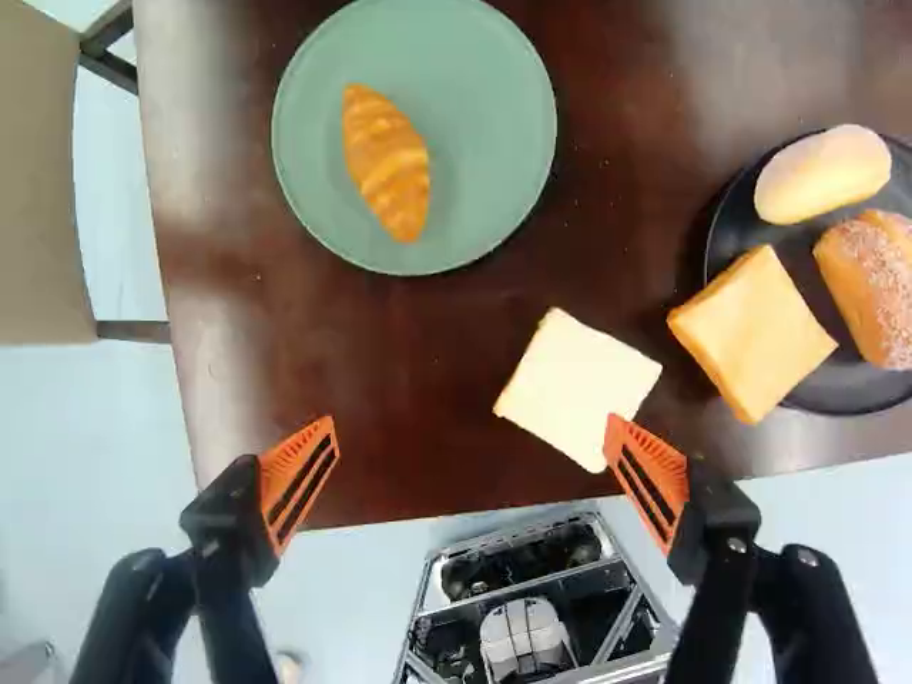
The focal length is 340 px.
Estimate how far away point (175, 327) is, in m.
0.335
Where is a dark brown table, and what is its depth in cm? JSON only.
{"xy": [228, 344], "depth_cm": 33.2}
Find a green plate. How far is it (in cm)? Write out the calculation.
Location: (492, 184)
Opposite edges: (271, 138), (556, 138)
Apparent size = 556 − 271 = 285 px
True size ≈ 25.5 cm
Distance from the camera = focal length × true size ÷ apparent size = 340 × 25.5 ÷ 285 = 30.4 cm
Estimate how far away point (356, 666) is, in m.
1.141
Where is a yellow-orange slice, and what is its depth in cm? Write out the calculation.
Location: (753, 331)
Opposite edges: (713, 279), (794, 386)
Apparent size = √((794 − 713)² + (386 − 279)²) = 134 px
True size ≈ 11.1 cm
Distance from the camera = focal length × true size ÷ apparent size = 340 × 11.1 ÷ 134 = 28.2 cm
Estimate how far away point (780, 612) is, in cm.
10.1
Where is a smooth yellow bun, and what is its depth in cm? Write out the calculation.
Location: (821, 175)
Opposite edges: (807, 138), (833, 210)
Apparent size = √((833 − 807)² + (210 − 138)²) = 77 px
True size ≈ 5.9 cm
Distance from the camera = focal length × true size ÷ apparent size = 340 × 5.9 ÷ 77 = 26.1 cm
